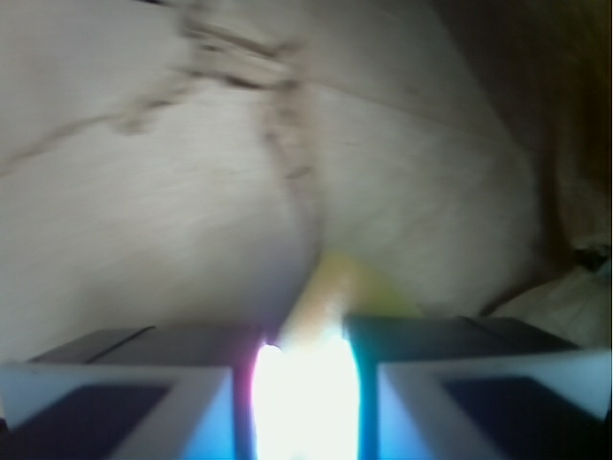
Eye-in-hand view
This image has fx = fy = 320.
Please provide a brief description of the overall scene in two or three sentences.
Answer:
The photograph is a blurred, close view of a pale greyish surface with irregular darker lines, and there is brownish material along the right side. Two dark and grey gripper jaws extend inward from the lower corners. A very bright white area and a yellowish-green shape appear near the bottom centre.
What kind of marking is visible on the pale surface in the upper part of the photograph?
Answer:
The surface bears irregular, branching brownish-grey lines that resemble cracks or veins.
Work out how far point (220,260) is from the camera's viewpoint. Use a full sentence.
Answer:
Point (220,260) is at a depth of 7.1 centimeters.
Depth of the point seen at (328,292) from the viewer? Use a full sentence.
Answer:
Along the camera's viewing axis, the point seen at (328,292) is 7.4 centimeters out.
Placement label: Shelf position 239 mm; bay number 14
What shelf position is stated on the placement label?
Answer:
The stated shelf position is 239 mm.
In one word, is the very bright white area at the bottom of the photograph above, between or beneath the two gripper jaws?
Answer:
Between.
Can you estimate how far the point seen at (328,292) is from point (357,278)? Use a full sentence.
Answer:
Between point (357,278) and the point seen at (328,292), the distance is 0.8 centimeters.
